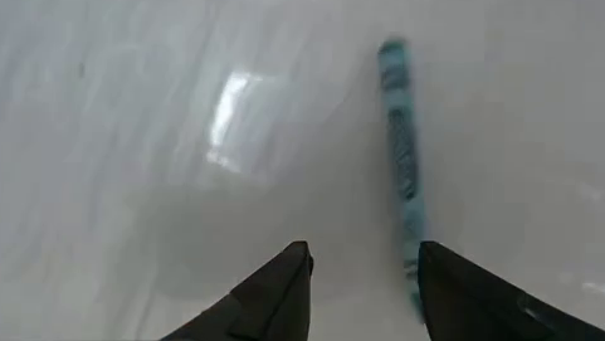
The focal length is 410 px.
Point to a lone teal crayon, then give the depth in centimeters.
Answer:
(399,150), 12.2 centimeters

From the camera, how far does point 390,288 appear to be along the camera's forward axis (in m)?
0.125

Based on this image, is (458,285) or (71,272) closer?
(458,285)

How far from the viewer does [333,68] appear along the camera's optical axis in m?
0.123

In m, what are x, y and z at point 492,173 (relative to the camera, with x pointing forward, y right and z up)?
(0.125, 0.060, -0.001)

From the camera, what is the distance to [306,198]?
0.406ft

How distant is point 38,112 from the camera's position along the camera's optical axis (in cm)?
12.1

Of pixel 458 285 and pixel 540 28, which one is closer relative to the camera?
pixel 458 285

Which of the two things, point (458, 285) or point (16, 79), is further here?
point (16, 79)

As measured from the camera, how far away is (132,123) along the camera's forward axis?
122 millimetres

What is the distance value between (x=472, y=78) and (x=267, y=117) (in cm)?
6.4

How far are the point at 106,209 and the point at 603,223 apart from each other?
15.6 cm

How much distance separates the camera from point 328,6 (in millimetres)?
123

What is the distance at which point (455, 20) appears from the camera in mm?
124

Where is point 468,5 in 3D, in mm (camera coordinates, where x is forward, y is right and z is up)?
(124, 51, 51)

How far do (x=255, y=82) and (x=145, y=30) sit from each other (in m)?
0.035

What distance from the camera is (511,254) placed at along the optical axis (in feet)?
0.413
